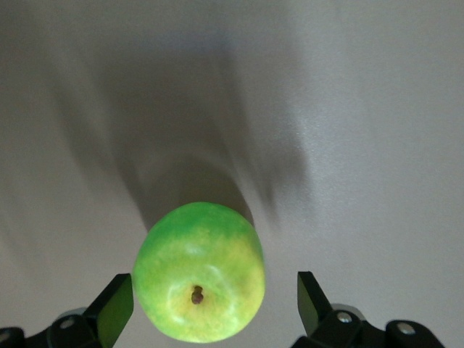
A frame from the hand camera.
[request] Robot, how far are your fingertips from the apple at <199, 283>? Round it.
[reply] 1 inch
